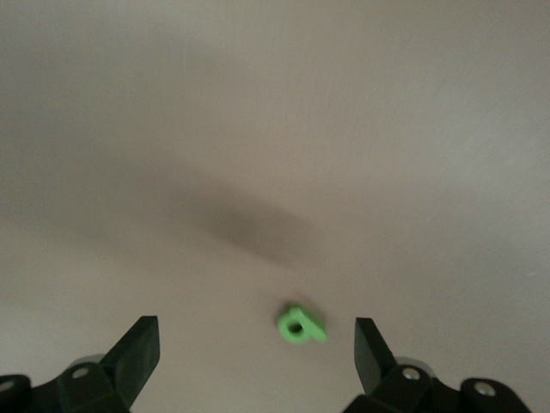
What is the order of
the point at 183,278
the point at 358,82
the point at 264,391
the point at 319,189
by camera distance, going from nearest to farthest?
1. the point at 358,82
2. the point at 319,189
3. the point at 183,278
4. the point at 264,391

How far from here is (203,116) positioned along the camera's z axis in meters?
0.197

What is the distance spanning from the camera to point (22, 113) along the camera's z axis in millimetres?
202

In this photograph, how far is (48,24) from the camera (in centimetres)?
18.6

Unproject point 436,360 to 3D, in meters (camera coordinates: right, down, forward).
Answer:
(0.115, 0.109, 0.240)

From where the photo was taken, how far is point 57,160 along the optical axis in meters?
0.210

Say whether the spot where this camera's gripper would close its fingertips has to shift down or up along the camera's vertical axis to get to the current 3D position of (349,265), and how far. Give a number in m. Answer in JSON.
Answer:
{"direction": "up", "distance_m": 0.026}

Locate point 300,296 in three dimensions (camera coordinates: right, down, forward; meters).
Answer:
(0.016, 0.060, 0.231)

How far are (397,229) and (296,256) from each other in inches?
2.63

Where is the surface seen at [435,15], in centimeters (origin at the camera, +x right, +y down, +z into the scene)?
(8.3, -10.3, 17.4)

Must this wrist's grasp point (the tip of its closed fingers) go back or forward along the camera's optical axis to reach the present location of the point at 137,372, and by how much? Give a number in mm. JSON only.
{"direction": "back", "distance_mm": 36}

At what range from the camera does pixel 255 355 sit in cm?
24.8

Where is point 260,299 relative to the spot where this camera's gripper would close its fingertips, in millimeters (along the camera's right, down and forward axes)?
(-1, 0, 69)

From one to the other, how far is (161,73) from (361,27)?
0.114 metres

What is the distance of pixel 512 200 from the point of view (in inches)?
7.93

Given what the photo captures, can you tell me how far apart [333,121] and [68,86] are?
15.8 centimetres

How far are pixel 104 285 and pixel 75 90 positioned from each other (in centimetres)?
13.1

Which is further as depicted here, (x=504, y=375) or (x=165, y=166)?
(x=504, y=375)

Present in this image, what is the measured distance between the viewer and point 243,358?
0.818 ft

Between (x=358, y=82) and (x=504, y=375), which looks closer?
(x=358, y=82)

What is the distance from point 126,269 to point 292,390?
154 millimetres

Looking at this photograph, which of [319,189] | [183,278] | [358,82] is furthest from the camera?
[183,278]

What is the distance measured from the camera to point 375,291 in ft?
0.741

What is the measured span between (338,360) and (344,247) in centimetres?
9.2

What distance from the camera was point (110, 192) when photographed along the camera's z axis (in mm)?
214

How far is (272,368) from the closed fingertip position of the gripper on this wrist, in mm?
104

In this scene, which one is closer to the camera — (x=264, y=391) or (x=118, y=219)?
(x=118, y=219)
